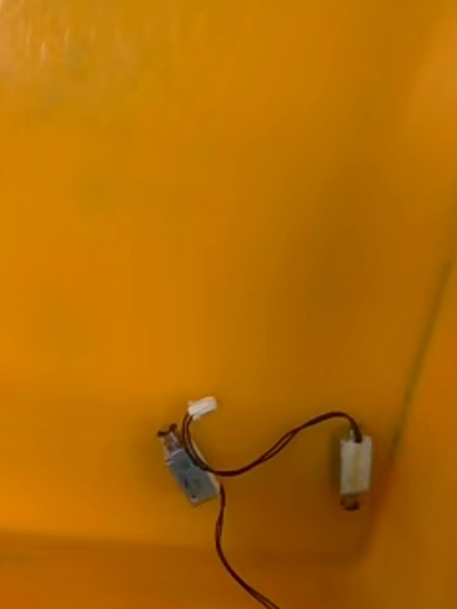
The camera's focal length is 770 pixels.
Given the spot at pixel (x=282, y=279) and the spot at pixel (x=18, y=28), the farther one from the lens is the spot at pixel (x=282, y=279).
The spot at pixel (x=347, y=421) is at a depth of 10 inches.
From the look of it, the spot at pixel (x=331, y=479) is 10 inches from the camera.
The real-world distance between the spot at pixel (x=102, y=596) and the spot at pixel (x=181, y=236) is approximately 5 inches.
